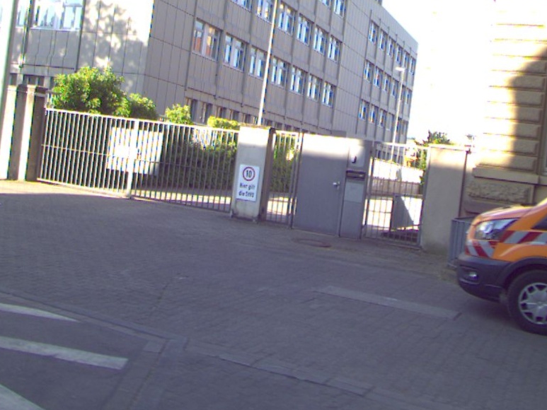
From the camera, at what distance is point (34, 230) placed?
10844mm

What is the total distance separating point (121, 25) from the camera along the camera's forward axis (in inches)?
1689

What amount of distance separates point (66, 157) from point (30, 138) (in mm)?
1874

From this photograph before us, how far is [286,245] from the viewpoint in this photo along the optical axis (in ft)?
40.9

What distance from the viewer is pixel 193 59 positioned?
4735 centimetres

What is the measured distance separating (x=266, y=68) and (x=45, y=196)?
44664 millimetres

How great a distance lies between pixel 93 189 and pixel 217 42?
34.6 m

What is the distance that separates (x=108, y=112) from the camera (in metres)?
20.1

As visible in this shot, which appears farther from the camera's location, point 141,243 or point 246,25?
point 246,25

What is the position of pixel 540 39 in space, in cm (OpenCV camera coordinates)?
(487, -293, 1272)

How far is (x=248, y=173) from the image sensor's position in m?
15.4

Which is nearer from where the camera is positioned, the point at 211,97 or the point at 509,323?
the point at 509,323

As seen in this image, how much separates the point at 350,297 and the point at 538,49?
680 cm

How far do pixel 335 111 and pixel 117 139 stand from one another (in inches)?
2343

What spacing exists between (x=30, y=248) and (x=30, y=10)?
40912 mm

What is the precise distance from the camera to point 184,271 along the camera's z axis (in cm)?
909

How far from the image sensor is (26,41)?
45865mm

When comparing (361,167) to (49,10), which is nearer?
(361,167)

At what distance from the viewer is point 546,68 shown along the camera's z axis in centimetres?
1268

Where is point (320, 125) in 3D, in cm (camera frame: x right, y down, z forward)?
(484, -793, 7153)

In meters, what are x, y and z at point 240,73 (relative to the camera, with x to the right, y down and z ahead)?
(-2.63, -9.91, 53.86)

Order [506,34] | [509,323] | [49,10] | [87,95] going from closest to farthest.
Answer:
[509,323] < [506,34] < [87,95] < [49,10]

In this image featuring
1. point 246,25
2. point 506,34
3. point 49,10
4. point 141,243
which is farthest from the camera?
point 246,25
